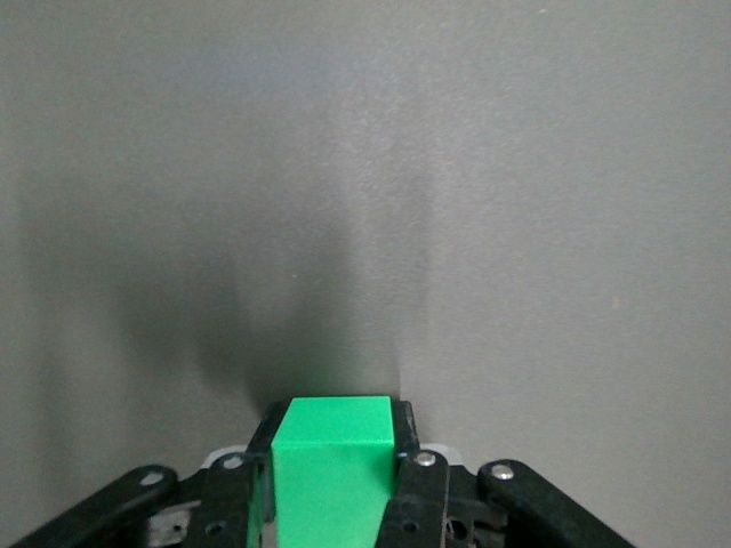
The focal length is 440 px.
[request] Camera distance of the spot at (65, 55)? Answer in a sentence.
[reply] Along the camera's viewing axis, the spot at (65, 55) is 0.138m out.
[request] Camera distance of the spot at (146, 516)? Answer in a sentence.
[reply] Along the camera's viewing axis, the spot at (146, 516) is 0.102m out.
[request] Camera distance of the spot at (486, 152)? Answer in a sentence.
[reply] Along the camera's viewing axis, the spot at (486, 152) is 0.156m out.
[request] Camera distance of the spot at (657, 138)? Answer in a sentence.
[reply] Along the camera's viewing axis, the spot at (657, 138) is 0.161m out.
[request] Camera distance of the spot at (50, 102)? Answer in a sentence.
[reply] Along the camera's viewing axis, the spot at (50, 102) is 0.139m out.
[request] Camera distance of the spot at (584, 113)? Answer in a sentence.
[reply] Along the camera's viewing axis, the spot at (584, 113) is 0.158m out.
[request] How far into the scene is the spot at (69, 502), counting from the camera? Answer in a sentence.
[reply] The spot at (69, 502) is at a depth of 0.152m.
